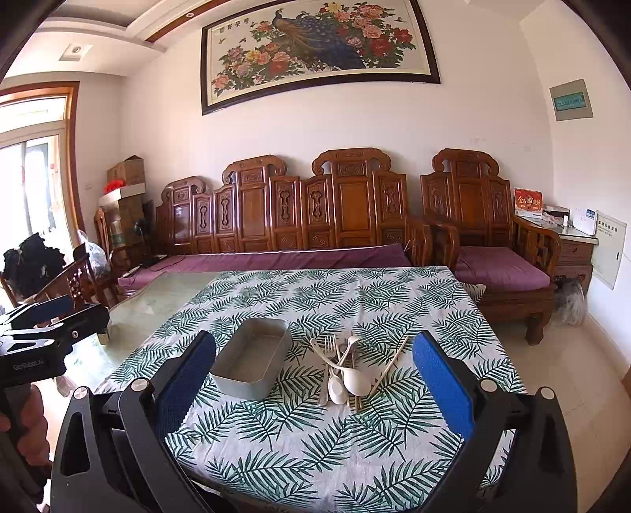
hey which is further back, the spot at (x=139, y=105) or the spot at (x=473, y=107)
=> the spot at (x=139, y=105)
hey which is further back, the spot at (x=138, y=148) or the spot at (x=315, y=116)
=> the spot at (x=138, y=148)
hey which is further back, the spot at (x=398, y=118) or the spot at (x=442, y=399)
=> the spot at (x=398, y=118)
How far is it from the spot at (x=442, y=399) over to the spot at (x=139, y=105)?
=> 2.94 metres
please estimate depth for the spot at (x=432, y=211)
=> 1.42 metres
What is the true 3D distance from the spot at (x=315, y=116) to the spot at (x=138, y=148)?
=> 1.83 metres
